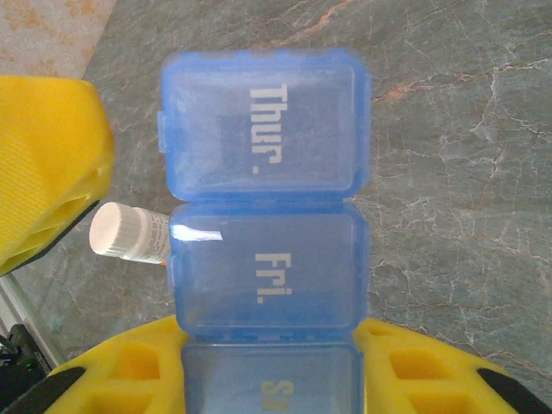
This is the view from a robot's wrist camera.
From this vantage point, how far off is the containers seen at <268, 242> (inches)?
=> 2.6 inches.
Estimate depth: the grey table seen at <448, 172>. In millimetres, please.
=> 213 millimetres.
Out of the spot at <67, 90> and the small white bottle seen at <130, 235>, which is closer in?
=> The spot at <67, 90>.
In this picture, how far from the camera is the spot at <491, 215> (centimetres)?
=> 19.4 centimetres.
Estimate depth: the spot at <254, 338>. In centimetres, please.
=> 7.0 centimetres.
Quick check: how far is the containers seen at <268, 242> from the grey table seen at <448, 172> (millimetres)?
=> 185 millimetres.
